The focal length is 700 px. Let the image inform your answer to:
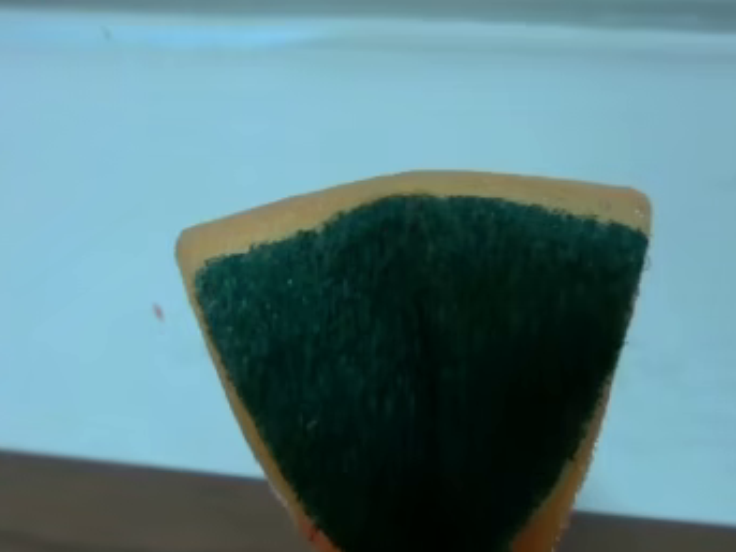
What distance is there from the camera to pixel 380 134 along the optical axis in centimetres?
39.3

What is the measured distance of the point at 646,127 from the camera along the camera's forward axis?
362 mm

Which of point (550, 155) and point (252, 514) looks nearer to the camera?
point (550, 155)

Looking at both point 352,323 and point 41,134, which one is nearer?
point 352,323

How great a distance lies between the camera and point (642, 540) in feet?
1.676

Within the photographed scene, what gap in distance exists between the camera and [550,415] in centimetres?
7.3

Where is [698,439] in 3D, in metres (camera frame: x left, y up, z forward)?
(-0.236, -0.116, 0.473)

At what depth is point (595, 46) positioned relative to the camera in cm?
34.3

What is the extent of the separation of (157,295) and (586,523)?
36.5 centimetres

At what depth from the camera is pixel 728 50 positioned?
331 millimetres

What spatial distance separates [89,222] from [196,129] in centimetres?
10.8

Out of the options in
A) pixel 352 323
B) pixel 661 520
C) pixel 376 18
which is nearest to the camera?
pixel 352 323

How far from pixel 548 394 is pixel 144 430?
1.813 feet

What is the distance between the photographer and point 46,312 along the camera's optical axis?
518mm

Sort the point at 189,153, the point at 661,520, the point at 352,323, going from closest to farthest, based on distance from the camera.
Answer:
the point at 352,323
the point at 189,153
the point at 661,520

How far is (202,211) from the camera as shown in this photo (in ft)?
1.459

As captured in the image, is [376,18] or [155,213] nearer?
[376,18]

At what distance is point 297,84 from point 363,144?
48 mm

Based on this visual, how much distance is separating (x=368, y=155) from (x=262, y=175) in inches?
2.58

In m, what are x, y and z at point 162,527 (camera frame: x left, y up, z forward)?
(0.160, -0.197, 0.550)

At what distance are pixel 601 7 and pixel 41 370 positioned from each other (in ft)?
1.548

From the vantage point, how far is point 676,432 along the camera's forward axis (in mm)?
474

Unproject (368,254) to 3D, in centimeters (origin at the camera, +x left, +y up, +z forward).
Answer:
(0.0, 0.2, 7.2)
